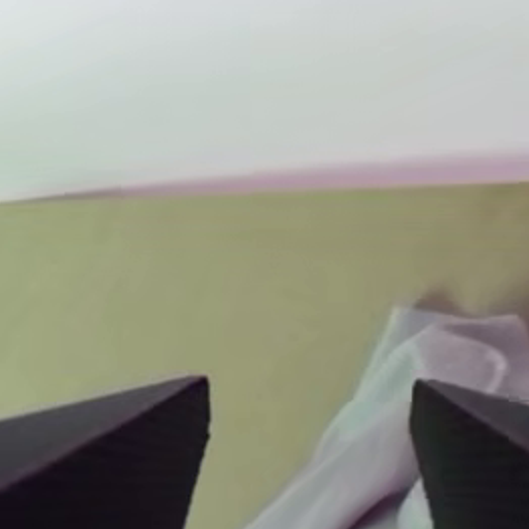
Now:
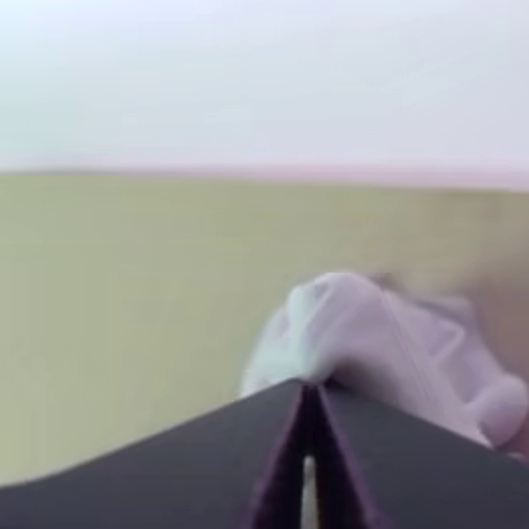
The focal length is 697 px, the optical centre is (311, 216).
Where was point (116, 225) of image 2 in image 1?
[144, 249]
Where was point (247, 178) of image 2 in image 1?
[274, 188]
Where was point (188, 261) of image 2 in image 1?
[225, 284]
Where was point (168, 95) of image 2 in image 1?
[178, 114]
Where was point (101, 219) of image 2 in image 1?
[129, 243]
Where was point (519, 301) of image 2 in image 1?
out of view
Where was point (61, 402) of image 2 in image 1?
hidden
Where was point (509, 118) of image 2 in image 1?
out of view
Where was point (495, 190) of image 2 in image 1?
out of view
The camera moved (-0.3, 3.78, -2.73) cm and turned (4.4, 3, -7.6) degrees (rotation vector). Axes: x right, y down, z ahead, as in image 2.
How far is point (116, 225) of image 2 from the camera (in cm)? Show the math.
In image 1: (144, 249)
Lens distortion: too large to triangulate
Depth by eye ~ 51.8 cm
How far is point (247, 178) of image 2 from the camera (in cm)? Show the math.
In image 1: (274, 188)
Lens distortion: small
Without the rotation = (274, 188) rotated by (-4.4, -3, 7.6) degrees = (238, 234)
Parallax in y = 234 - 178 = 56 px
Pixels from centre = 234 - 216 = 18 px
Depth = (focal length * move down - pixels from centre * move ahead) / parallax = (697 * 3.78 - 18 * (-2.73)) / 56 = (2634.66 - (-49.14)) / 56 = 2683.8 / 56 = 47.9 cm
